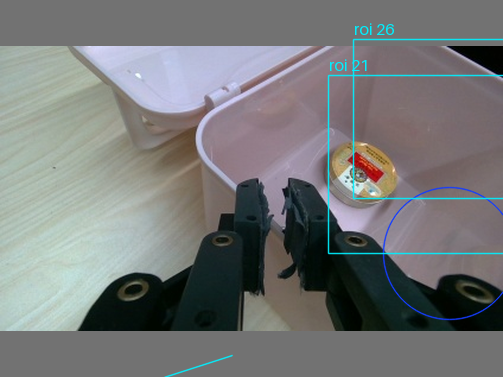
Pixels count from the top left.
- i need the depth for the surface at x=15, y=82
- 0.287 metres
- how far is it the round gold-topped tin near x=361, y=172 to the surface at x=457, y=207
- 0.103 metres
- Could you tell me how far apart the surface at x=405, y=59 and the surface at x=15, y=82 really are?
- 0.404 metres
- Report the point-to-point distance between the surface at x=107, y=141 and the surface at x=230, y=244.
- 0.251 metres
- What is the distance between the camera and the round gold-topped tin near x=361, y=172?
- 0.259 metres
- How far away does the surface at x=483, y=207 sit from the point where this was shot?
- 0.240 metres
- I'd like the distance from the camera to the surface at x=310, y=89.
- 0.204 metres
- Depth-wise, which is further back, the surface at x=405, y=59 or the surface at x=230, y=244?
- the surface at x=405, y=59
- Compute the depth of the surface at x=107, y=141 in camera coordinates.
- 0.266 metres
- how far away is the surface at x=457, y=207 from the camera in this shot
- 0.257 metres
